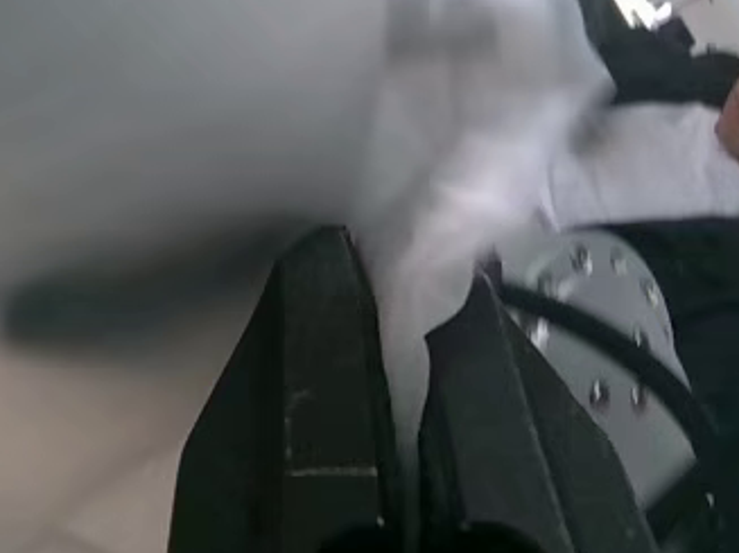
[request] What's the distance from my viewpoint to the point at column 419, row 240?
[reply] 3.0 in
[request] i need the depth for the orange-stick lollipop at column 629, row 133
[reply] There isn't an orange-stick lollipop in this view.
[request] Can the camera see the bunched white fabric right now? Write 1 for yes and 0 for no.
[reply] 1
